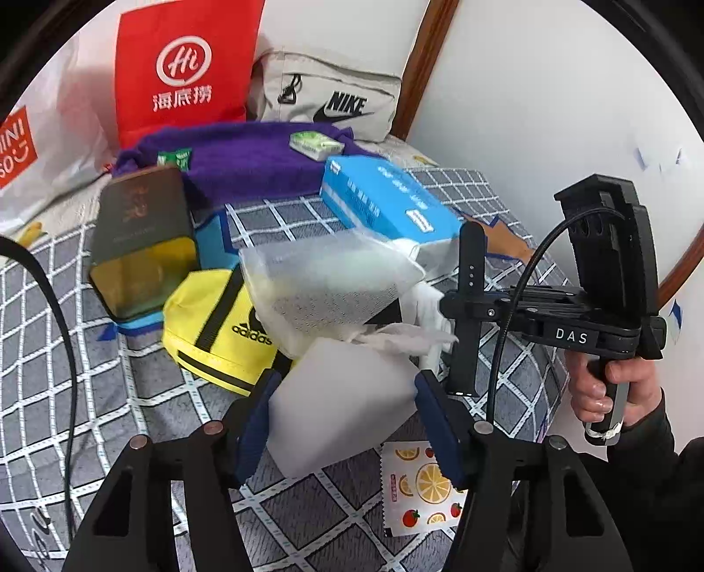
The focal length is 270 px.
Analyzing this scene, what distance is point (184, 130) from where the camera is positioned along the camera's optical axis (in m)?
0.299

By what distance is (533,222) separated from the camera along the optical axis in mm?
549

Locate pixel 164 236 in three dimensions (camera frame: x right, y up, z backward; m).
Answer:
(-0.112, 0.042, -0.134)

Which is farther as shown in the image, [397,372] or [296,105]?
[296,105]

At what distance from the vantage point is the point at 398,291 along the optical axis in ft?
0.552

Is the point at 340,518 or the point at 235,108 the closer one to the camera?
the point at 340,518

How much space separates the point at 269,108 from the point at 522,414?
0.560 metres

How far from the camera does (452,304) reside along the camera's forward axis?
0.186m

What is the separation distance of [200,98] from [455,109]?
64.1 cm

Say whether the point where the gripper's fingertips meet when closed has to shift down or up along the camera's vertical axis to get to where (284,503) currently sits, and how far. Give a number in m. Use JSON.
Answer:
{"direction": "down", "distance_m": 0.074}

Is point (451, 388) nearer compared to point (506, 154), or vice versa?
point (451, 388)

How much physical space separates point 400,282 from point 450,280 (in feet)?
0.398

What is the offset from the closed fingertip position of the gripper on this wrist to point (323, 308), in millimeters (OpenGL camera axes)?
(-13, 33, -16)

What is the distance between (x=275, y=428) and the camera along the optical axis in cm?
10.1

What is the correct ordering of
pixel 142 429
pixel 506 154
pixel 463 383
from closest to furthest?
pixel 142 429, pixel 463 383, pixel 506 154

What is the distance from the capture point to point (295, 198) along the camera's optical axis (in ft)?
0.953

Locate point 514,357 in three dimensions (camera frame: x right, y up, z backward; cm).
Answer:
(15.9, -4.9, -21.8)

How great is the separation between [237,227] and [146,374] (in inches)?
6.21

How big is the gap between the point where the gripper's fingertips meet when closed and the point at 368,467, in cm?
6.6

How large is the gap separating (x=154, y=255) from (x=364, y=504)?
0.646 feet

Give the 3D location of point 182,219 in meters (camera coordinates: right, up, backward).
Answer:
(-0.108, 0.056, -0.148)

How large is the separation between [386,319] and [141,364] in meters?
0.166

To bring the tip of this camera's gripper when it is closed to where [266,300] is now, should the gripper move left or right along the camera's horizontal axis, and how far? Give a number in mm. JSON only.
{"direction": "left", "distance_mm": 43}

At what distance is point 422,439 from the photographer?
163 mm

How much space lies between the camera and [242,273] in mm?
158

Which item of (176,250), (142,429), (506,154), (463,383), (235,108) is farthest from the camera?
(506,154)

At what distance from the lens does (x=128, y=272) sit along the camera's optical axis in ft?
0.421
